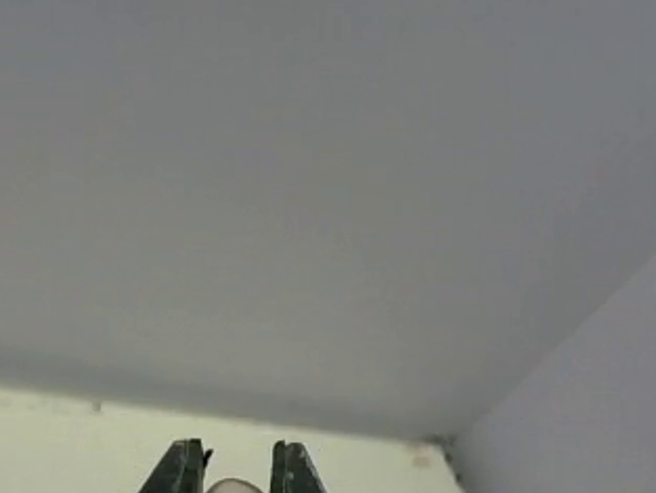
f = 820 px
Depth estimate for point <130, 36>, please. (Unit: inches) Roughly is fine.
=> Approximately 21in
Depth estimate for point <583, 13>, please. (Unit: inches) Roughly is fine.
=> Approximately 25in
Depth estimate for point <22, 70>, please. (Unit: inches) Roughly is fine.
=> Approximately 20in
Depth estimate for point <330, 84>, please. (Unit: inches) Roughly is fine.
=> Approximately 24in
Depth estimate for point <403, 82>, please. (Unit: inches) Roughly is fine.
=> Approximately 25in
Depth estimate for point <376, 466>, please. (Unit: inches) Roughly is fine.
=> Approximately 34in
